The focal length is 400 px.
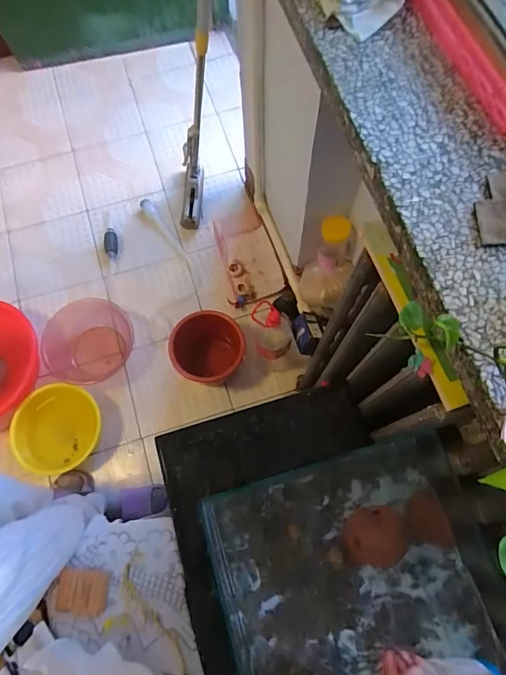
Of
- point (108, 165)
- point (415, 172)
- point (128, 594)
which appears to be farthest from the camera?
point (108, 165)

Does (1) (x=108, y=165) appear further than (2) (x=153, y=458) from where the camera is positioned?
Yes

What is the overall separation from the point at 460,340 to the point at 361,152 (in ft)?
0.865

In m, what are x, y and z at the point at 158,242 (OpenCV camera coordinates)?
(-0.338, -0.339, 1.486)

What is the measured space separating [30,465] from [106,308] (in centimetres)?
52.3

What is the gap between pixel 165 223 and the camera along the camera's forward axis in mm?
1504

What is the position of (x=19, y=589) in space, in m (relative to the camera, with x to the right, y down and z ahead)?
(-0.315, 0.341, 0.529)

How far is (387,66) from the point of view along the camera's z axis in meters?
0.539

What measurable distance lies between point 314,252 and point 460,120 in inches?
28.33

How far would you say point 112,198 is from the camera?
1.496 meters

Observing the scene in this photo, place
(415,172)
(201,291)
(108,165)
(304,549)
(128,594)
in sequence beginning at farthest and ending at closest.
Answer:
(108,165)
(201,291)
(128,594)
(304,549)
(415,172)

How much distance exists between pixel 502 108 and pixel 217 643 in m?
0.814

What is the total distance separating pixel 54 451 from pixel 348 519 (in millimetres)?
958

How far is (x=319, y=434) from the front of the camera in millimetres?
702

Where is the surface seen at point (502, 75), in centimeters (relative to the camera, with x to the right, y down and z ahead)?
(28.9, -30.1, 48.5)

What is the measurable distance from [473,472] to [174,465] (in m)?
0.468

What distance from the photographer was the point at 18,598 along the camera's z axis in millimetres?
519

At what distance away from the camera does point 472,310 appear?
419mm

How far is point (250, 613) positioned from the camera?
554mm

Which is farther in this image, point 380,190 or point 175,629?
point 175,629

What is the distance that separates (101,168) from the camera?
1.535 m

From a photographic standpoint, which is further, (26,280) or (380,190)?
(26,280)

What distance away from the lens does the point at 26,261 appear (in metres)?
1.436
